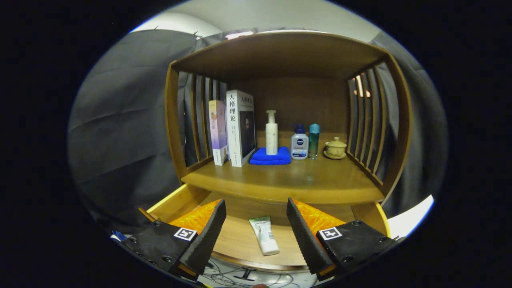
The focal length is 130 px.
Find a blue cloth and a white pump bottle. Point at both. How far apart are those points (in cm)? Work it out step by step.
Blue cloth: pixel (262, 159), depth ≈ 41.6 cm
White pump bottle: pixel (271, 126), depth ≈ 44.2 cm
Offset across the image ≈ 13.0 cm
Depth offset = 44.2 − 41.6 = 2.6 cm
Distance = √(offset across the image² + depth offset²) = √(13.0² + 2.6²) = 13.3 cm
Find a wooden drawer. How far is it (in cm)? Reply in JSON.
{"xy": [169, 210], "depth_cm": 23.8}
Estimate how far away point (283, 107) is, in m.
0.50
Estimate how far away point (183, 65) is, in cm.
24.4
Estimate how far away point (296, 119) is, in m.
0.50
